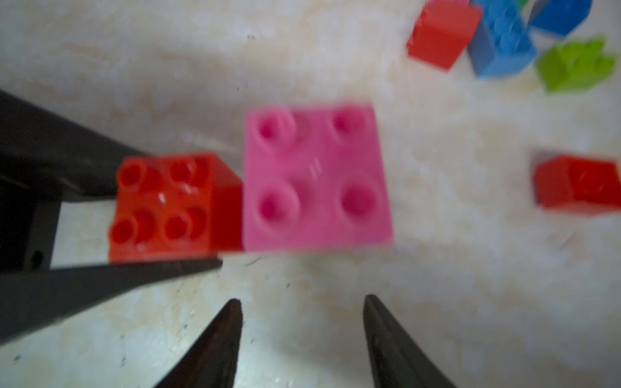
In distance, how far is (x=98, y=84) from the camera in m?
0.21

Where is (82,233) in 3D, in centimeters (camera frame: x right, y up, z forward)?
(-17.1, -3.4, 16.9)

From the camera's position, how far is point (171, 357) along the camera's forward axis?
0.465 ft

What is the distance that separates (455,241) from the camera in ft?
0.50

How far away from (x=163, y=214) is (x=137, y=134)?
16.6cm

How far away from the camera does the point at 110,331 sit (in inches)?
5.83

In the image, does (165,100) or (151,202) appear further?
(165,100)

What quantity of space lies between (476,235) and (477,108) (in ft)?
0.33

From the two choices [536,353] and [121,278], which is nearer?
[121,278]

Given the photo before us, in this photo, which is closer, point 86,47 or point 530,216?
point 530,216

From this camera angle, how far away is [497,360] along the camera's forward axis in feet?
0.43

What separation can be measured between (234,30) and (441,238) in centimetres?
25.7

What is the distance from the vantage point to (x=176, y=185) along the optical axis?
7.1 cm

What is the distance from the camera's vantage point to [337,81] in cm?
19.7

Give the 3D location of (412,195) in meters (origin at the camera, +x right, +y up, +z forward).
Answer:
(0.083, -0.006, 0.164)

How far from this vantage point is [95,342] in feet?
0.48

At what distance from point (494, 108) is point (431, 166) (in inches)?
2.98
